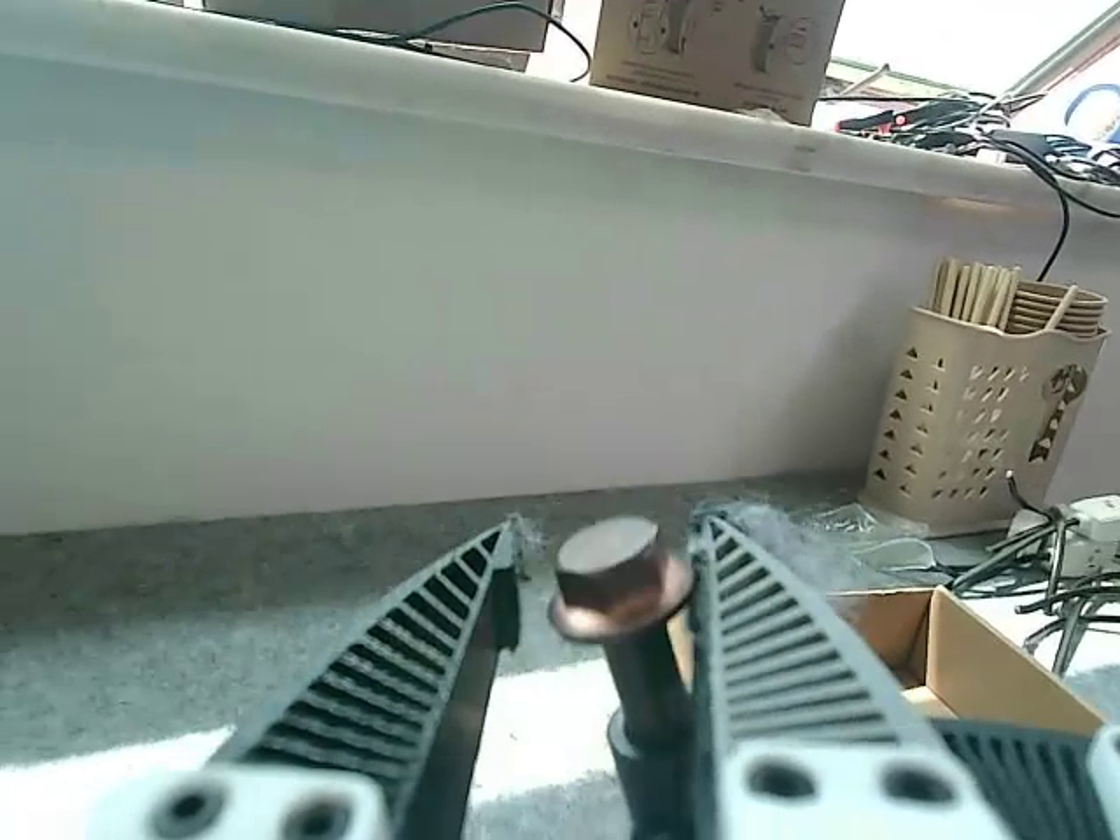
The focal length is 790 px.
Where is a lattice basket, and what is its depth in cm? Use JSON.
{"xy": [986, 401], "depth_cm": 56.4}
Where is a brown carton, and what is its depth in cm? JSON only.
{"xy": [718, 53], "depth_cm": 53.8}
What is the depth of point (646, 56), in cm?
51.7
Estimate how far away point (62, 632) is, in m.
0.357
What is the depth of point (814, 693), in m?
0.088
